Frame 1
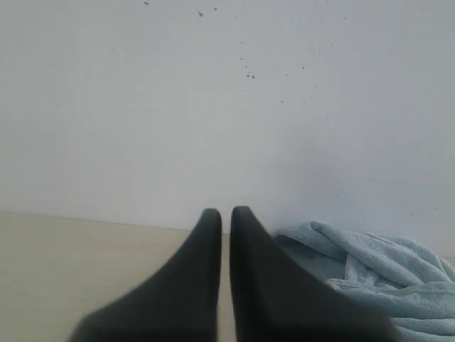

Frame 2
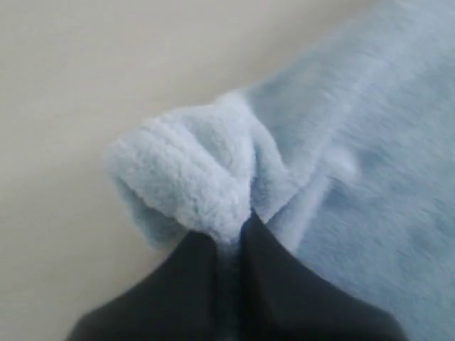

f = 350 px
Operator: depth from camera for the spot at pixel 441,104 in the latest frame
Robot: Around 16 cm
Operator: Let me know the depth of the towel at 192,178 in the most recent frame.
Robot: Around 11 cm
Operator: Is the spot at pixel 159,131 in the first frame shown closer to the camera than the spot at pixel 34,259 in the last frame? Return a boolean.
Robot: False
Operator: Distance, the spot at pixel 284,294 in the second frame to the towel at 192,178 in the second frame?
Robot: Around 6 cm
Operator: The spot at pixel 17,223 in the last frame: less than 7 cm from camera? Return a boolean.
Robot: False
